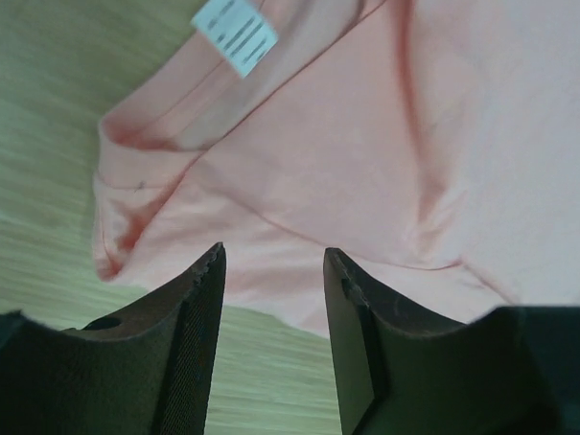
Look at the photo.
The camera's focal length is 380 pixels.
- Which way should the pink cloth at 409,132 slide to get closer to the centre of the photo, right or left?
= left
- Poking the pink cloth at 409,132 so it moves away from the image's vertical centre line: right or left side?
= left
